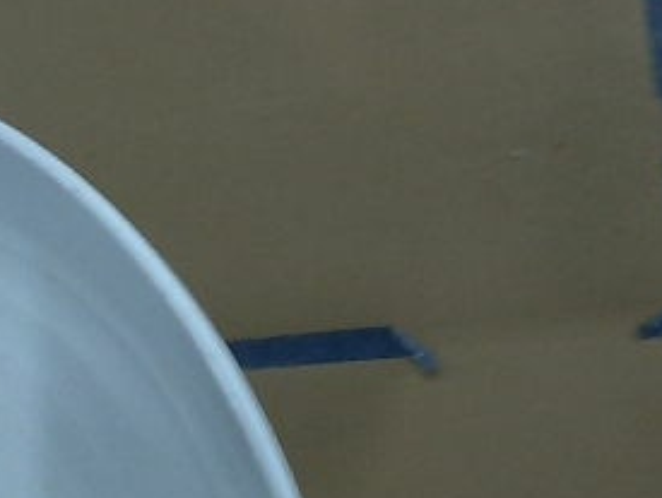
1. I need the actual distance from point (545, 297) to point (148, 126), not the on-screen one. No need to be exact.
6 inches
2. What's the length of the vector from point (92, 220) to point (439, 342)? No need to be exact.
7 inches
3. how far is point (32, 227) from point (485, 236) in real life
No need to be exact.
7 inches
4. From the camera's point of view, which is nearer: point (32, 227) or point (439, 342)?
point (32, 227)
5. What's the depth to point (485, 236)? No need to be exact.
13 inches
6. Quick sanity check: point (92, 220) more than 13 inches out from the camera? (Y/N)
N
7. Need the farther of point (148, 126) and point (545, 297) from the camera.
point (148, 126)
8. At what distance from the camera does point (552, 97) appear? No need to be exact.
13 inches
